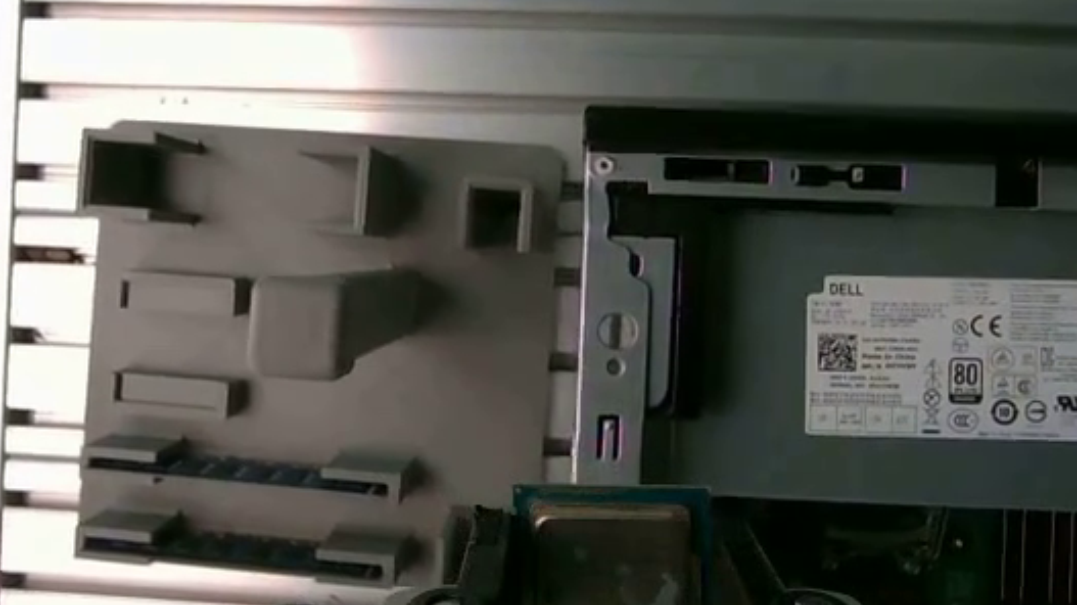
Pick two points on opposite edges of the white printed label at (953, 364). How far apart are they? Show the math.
Real span ≈ 4.2 cm
Endpoints: (952, 438), (955, 279)
Span in the image = √((955 − 952)² + (438 − 279)²) = 159 px
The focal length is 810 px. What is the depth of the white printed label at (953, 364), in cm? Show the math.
Depth = focal length × real span / span in the image = 810 × 4.2 / 159 = 21.4 cm
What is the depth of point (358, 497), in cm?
37.5
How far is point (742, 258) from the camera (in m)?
0.216
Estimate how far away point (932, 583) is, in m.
0.350
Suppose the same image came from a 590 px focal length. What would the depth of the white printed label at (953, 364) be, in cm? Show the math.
Depth = focal length × real span / span in the image = 590 × 4.2 / 159 = 15.6 cm
